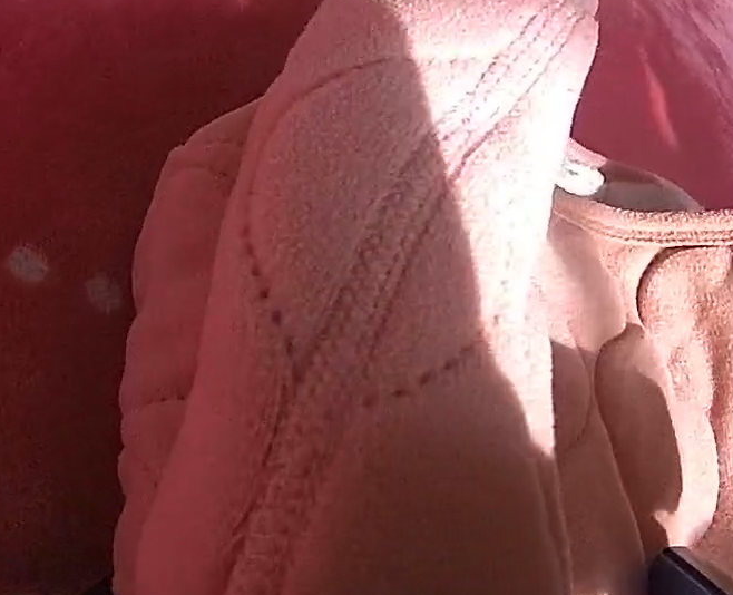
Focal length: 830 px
The camera sees point (115, 64) at a depth of 18.0 cm.
The straight-line distance between point (111, 166) and point (613, 363) is 11.2 cm.
Taking depth into account, point (652, 99) and point (11, 157) are 30.8 cm apart.
